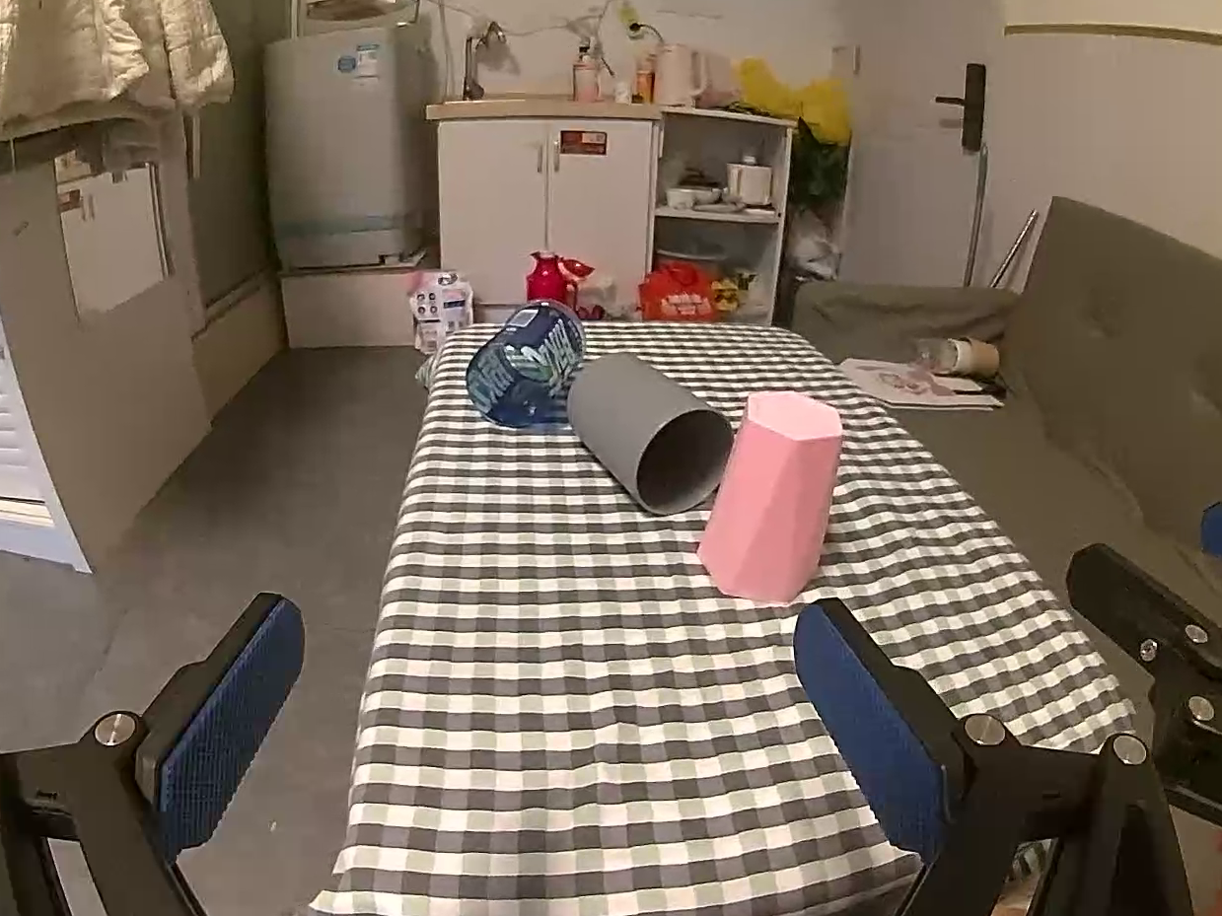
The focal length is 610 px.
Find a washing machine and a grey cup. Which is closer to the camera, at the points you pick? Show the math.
Washing machine: pixel (352, 143), depth ≈ 168.0 cm
Grey cup: pixel (676, 446), depth ≈ 39.7 cm
Comparison: 39.7 < 168.0
Closer: grey cup
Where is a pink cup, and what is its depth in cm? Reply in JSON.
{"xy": [763, 535], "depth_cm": 28.1}
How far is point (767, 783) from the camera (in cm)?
20.0
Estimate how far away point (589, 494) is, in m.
0.381
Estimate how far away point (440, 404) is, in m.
0.485
